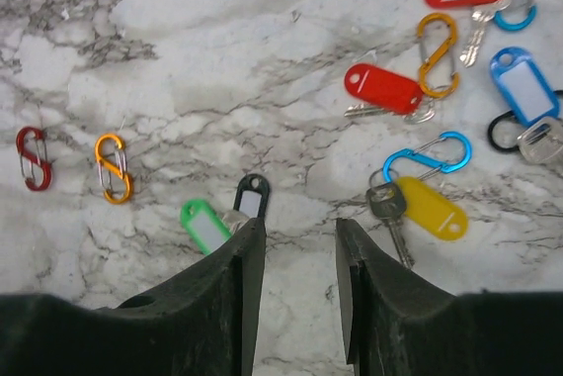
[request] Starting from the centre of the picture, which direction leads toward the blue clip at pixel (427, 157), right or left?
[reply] right
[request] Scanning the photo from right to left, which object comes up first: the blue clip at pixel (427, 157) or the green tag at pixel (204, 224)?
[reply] the blue clip
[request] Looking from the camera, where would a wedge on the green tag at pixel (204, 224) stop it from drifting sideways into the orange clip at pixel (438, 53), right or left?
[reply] right
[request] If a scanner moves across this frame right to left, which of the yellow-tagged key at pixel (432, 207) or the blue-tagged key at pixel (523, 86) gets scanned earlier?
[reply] the blue-tagged key
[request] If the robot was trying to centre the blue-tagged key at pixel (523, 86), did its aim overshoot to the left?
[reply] yes
